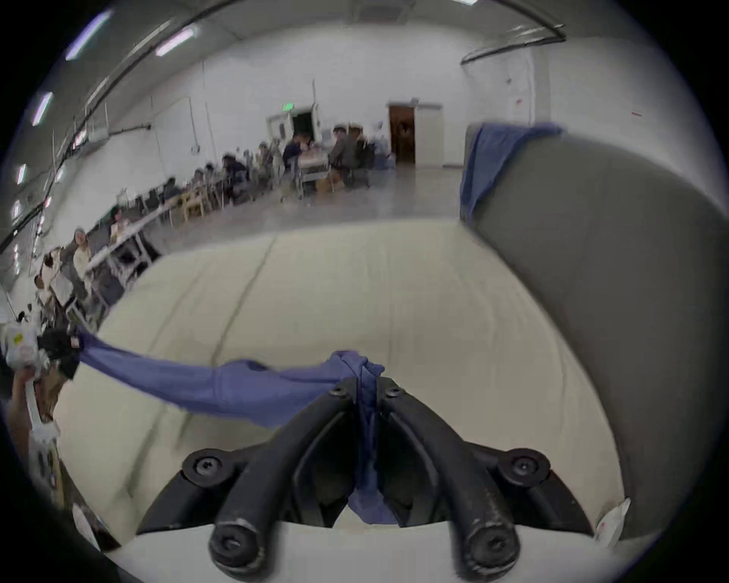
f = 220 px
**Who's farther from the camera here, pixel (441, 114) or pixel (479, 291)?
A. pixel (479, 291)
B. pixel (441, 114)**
B.

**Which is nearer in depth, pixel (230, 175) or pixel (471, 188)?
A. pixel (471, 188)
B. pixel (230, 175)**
A.

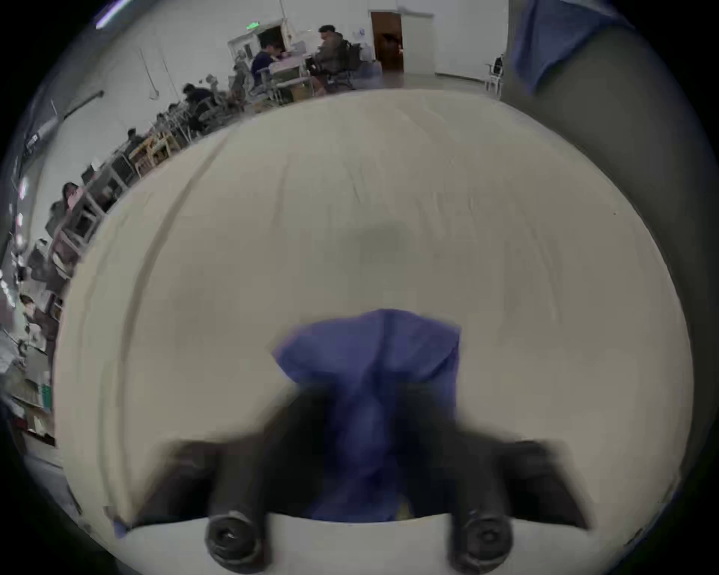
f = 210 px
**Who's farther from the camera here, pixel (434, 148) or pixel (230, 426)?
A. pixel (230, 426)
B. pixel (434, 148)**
B.

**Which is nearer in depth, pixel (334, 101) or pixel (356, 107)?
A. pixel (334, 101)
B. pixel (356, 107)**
B.

